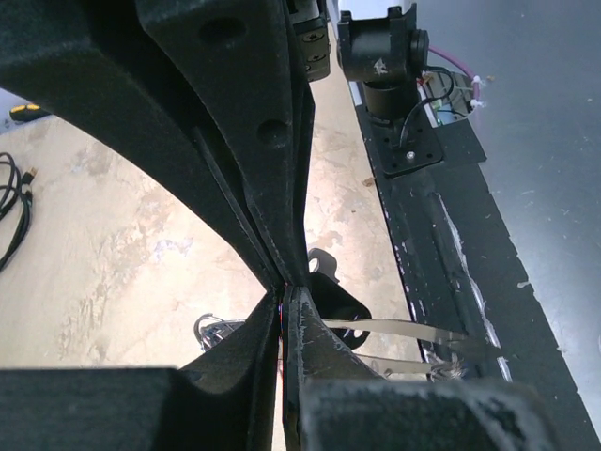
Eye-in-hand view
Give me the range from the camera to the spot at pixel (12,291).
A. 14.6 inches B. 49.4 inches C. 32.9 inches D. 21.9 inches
D
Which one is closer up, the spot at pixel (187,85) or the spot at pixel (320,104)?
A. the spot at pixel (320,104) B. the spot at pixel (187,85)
B
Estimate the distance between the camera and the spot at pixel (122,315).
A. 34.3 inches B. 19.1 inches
B
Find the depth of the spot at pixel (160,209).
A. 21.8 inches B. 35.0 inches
A
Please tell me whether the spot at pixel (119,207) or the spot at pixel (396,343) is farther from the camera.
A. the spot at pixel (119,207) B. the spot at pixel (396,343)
A
